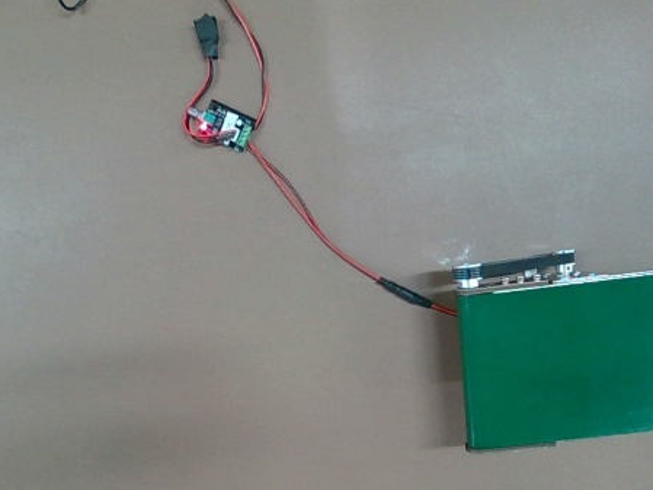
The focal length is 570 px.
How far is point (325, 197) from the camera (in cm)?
56.7
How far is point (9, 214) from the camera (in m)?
0.580
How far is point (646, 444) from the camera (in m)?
0.596
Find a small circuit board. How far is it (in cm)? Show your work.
Position in the image: (233, 128)
Edges: (201, 114), (250, 137)
Span in pixels = √((250 − 201)² + (137 − 114)²) = 54 px
Actual span ≈ 5.3 cm
Depth = focal length × actual span ÷ span in pixels = 570 × 5.3 ÷ 54 = 55.9 cm
